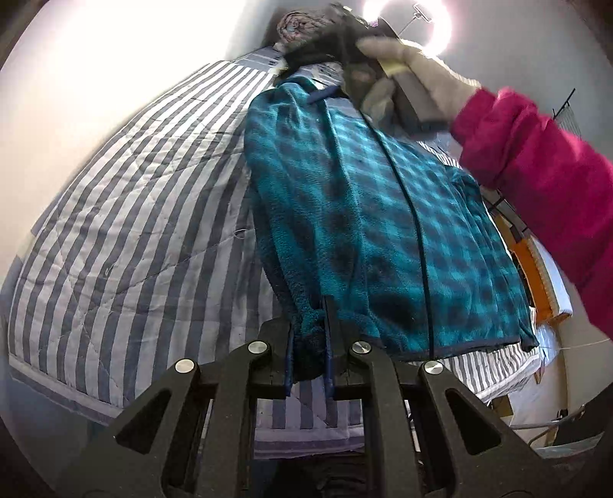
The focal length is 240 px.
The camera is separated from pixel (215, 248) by 19.9 centimetres.
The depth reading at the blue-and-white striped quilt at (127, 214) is 18.7 centimetres.
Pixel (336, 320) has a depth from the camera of 9.7 centimetres.
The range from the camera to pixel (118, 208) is 18.7 centimetres.
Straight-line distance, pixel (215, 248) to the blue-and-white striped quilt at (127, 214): 10.9 centimetres.
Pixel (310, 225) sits 19.6 centimetres from the camera.
